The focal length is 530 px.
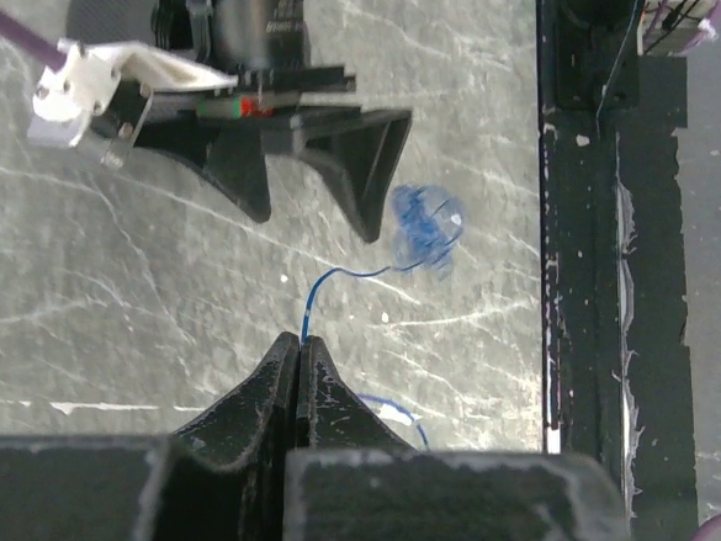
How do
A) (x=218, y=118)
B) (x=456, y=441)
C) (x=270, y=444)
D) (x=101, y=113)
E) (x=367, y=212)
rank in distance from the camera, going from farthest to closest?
(x=456, y=441) > (x=367, y=212) > (x=218, y=118) > (x=101, y=113) > (x=270, y=444)

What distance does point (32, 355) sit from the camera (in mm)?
462

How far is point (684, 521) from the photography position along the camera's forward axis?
44.1 cm

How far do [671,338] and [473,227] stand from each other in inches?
7.38

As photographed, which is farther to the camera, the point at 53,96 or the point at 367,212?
the point at 367,212

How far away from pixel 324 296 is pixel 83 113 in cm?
29.5

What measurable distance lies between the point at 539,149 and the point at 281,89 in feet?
1.031

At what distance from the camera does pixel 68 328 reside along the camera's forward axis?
0.465 meters

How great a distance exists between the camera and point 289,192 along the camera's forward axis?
0.481 meters

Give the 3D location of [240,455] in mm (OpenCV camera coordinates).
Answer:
(-16, 24, 68)

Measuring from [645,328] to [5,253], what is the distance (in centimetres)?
57.5

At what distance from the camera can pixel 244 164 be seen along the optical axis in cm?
34.3

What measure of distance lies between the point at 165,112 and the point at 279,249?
8.04 inches

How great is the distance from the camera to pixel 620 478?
44.7 centimetres

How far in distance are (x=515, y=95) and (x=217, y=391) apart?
375 millimetres

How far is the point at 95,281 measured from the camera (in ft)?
1.544

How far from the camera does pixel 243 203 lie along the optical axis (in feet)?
1.150

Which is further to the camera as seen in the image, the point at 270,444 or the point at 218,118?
the point at 218,118

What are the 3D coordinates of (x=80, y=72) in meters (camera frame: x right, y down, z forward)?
(-0.105, -0.074, 0.193)

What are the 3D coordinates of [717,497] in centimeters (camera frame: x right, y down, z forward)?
(29.0, 18.4, 44.5)

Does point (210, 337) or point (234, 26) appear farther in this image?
point (210, 337)

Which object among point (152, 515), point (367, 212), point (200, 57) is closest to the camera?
point (152, 515)

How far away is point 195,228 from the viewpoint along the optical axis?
0.477 m
